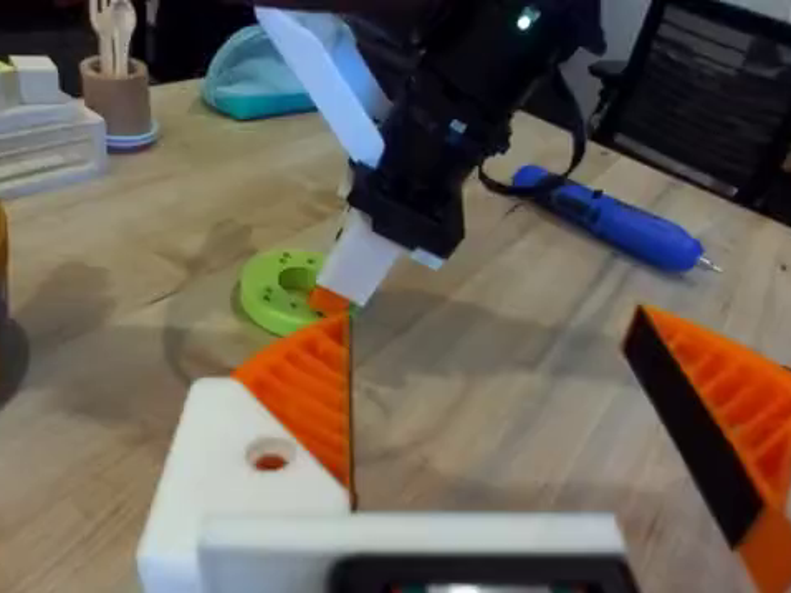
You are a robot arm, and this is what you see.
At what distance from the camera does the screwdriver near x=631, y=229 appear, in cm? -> 60.7 centimeters.
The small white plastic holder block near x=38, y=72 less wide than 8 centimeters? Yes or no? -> Yes
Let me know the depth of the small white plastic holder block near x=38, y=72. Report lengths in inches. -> Approximately 19.1 inches.
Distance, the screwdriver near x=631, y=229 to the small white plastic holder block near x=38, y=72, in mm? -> ~560 millimeters
